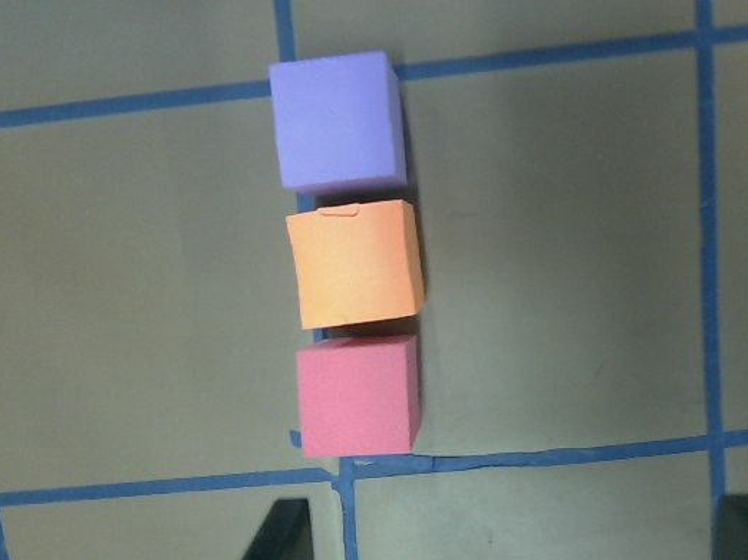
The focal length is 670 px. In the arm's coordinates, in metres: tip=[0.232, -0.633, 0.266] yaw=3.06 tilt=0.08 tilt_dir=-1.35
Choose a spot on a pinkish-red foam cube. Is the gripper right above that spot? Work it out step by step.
Pinkish-red foam cube: pixel (359, 392)
Where the gripper would land: (503, 349)
Error right in the picture ≈ -0.077 m
Error up in the picture ≈ -0.014 m
Picture right, in the arm's axes = (cos(yaw), sin(yaw)) = (cos(3.06), sin(3.06)) = (-0.997, 0.082)
Picture up, in the arm's axes = (-sin(yaw), cos(yaw)) = (-0.082, -0.997)
Move = error right × picture right + error up × picture up = -0.077 × (-0.997, 0.082) + (-0.014) × (-0.082, -0.997) = (0.078, 0.008) m
Goal = tip + move = (0.232, -0.633) + (0.078, 0.008) = (0.310, -0.625) m
Distance to move = √(0.078² + 0.008²) = 0.078 m
Lined up (within 0.02 m)? 0.078 ≥ 0.02, so no
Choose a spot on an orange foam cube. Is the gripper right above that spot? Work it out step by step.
Orange foam cube: pixel (353, 263)
Where the gripper would land: (503, 349)
Error right in the picture ≈ -0.078 m
Error up in the picture ≈ 0.055 m
Picture right, in the arm's axes = (cos(yaw), sin(yaw)) = (cos(3.06), sin(3.06)) = (-0.997, 0.082)
Picture up, in the arm's axes = (-sin(yaw), cos(yaw)) = (-0.082, -0.997)
Move = error right × picture right + error up × picture up = -0.078 × (-0.997, 0.082) + 0.055 × (-0.082, -0.997) = (0.073, -0.061) m
Goal = tip + move = (0.232, -0.633) + (0.073, -0.061) = (0.305, -0.694) m
Distance to move = √(0.073² + (-0.061)²) = 0.095 m
Lined up (within 0.02 m)? 0.095 ≥ 0.02, so no
